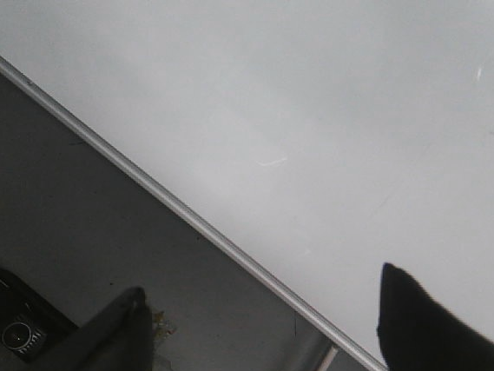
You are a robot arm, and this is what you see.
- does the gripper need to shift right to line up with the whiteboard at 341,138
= Yes
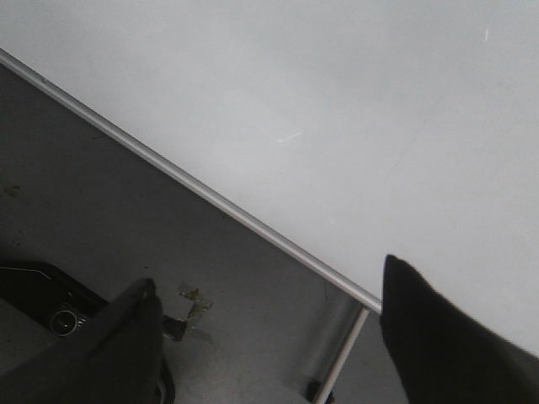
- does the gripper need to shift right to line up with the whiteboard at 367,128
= Yes
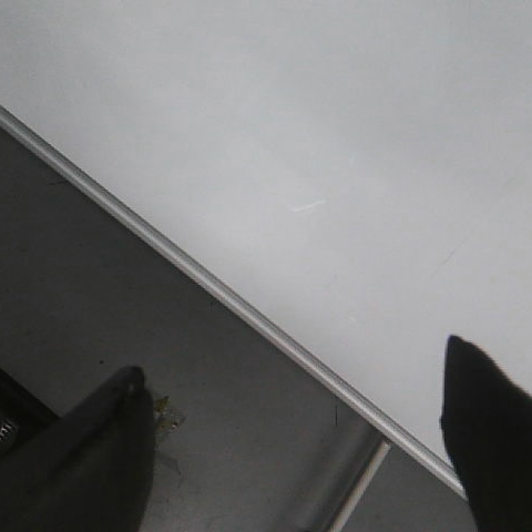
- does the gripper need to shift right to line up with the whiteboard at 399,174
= Yes
